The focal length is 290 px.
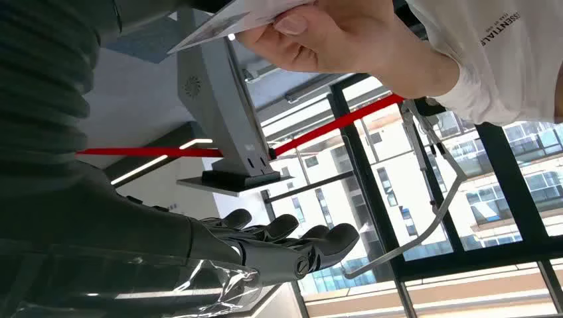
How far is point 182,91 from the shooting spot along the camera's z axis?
1.273 metres

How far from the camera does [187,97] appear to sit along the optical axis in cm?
126.2

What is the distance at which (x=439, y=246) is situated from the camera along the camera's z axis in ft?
9.538

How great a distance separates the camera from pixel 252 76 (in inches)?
91.03

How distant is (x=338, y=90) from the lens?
3.276m

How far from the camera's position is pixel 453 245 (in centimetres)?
284.1
